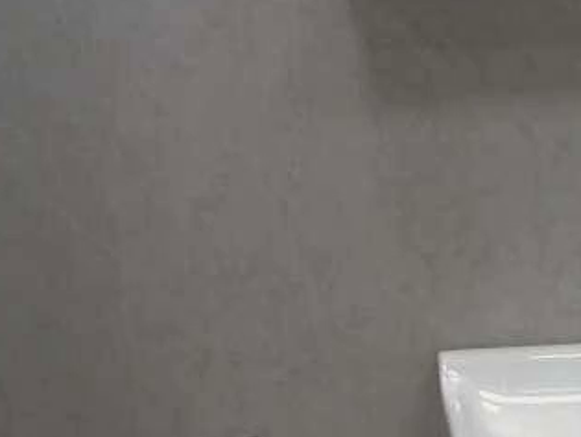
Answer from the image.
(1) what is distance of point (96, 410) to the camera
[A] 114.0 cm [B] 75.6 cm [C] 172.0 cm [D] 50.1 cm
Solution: B
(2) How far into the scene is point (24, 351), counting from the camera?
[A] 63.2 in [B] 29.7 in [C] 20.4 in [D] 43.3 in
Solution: B
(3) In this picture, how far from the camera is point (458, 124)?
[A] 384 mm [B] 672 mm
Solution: B
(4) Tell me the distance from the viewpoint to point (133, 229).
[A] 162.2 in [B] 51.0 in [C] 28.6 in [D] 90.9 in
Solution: C
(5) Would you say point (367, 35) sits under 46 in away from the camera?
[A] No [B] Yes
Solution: B
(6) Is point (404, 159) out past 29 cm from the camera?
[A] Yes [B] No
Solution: A
